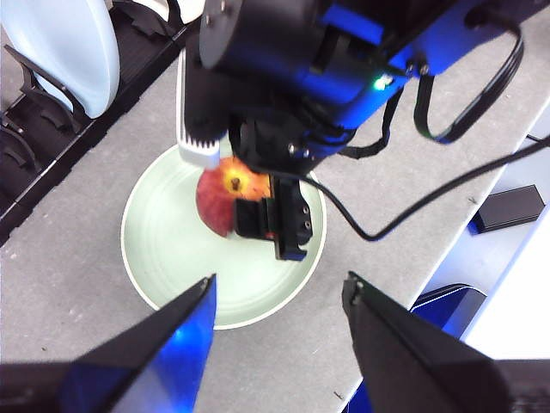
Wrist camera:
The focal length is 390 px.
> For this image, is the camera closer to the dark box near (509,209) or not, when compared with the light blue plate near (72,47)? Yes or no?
no
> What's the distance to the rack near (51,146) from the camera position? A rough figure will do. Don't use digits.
forty-four centimetres
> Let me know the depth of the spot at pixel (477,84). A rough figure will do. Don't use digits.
forty-two centimetres
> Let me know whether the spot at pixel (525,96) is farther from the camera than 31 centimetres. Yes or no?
yes
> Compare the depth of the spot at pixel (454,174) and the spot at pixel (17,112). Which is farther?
the spot at pixel (17,112)
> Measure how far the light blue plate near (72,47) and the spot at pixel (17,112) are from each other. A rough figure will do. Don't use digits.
twelve centimetres
